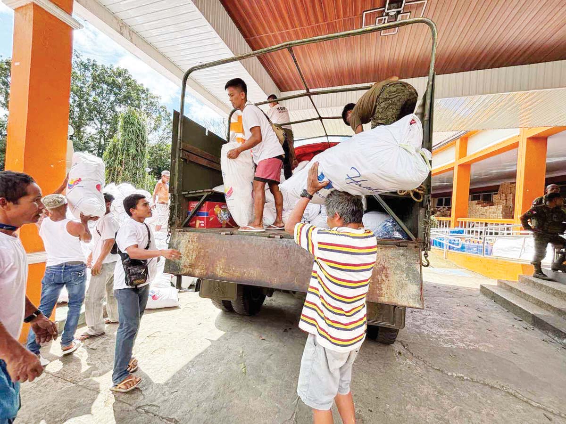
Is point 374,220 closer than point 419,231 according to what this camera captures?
No

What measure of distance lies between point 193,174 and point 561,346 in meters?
4.62

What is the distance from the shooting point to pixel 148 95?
1903 centimetres

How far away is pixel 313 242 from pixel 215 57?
3.77 metres

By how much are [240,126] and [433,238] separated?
9954 mm

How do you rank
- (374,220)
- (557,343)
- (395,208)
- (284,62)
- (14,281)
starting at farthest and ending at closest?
(284,62)
(557,343)
(395,208)
(374,220)
(14,281)

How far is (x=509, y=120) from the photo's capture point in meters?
5.58

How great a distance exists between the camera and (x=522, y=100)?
4488 mm

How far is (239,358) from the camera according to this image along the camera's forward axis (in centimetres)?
225

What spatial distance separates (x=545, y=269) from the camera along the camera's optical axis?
4.94 m

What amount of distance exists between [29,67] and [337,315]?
11.4ft

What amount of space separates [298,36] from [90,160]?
3.32 m

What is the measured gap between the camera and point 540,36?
355 centimetres

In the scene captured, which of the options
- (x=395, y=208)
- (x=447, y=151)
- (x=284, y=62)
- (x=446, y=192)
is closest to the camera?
(x=395, y=208)

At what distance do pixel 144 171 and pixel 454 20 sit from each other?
15360 mm

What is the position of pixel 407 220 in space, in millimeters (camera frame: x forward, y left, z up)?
(2033, -1007, -70)

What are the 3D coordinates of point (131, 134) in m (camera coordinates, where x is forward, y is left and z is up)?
(14.16, 8.49, 4.39)

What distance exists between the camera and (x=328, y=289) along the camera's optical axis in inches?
51.7

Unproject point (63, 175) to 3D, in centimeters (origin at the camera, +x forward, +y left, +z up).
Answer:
(269, 234, 40)

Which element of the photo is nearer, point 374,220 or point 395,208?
point 374,220

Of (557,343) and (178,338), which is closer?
(178,338)

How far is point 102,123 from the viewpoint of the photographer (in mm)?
16547

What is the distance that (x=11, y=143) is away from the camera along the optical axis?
8.04 feet
